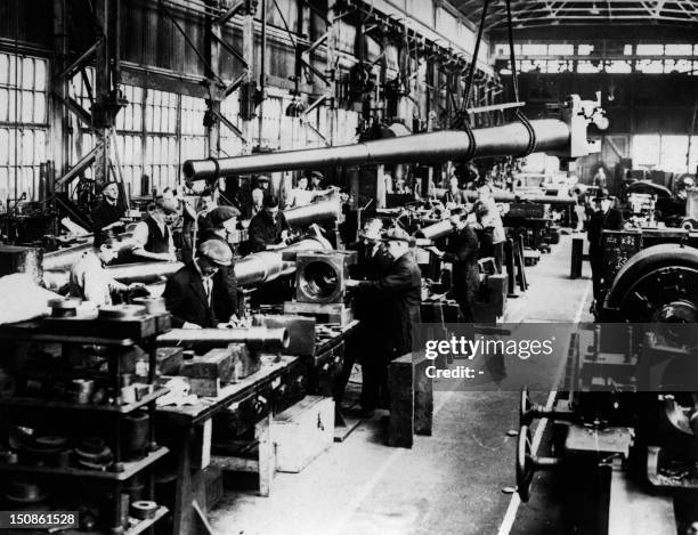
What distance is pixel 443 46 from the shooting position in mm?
29328

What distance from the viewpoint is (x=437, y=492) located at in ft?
20.6

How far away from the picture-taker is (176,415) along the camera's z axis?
4637 millimetres

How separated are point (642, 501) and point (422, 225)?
8418 mm

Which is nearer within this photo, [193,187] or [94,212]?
[94,212]

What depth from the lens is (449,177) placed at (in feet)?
70.8

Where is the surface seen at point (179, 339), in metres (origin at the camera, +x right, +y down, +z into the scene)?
(-0.97, 0.41, 5.13)

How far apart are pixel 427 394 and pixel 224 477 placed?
1.92 metres

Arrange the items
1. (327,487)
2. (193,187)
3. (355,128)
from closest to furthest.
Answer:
(327,487), (193,187), (355,128)

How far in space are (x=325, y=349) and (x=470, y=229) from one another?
13.8 feet

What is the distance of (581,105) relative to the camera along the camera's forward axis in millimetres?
5180

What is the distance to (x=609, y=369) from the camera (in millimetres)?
5973

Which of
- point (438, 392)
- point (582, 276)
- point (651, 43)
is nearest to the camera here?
point (438, 392)

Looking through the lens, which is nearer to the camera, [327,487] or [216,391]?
[216,391]

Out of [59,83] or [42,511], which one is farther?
[59,83]

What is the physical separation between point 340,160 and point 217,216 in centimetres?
302

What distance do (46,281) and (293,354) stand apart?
1933mm

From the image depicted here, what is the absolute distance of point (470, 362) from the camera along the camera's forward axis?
10031 millimetres

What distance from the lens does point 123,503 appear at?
14.0 ft

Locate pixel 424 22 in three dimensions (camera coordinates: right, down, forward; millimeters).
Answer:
(2369, -7658, 28000)

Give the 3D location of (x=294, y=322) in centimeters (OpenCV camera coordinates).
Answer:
(-37, 37, 610)

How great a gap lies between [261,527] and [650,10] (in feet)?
105

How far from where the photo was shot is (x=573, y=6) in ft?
116
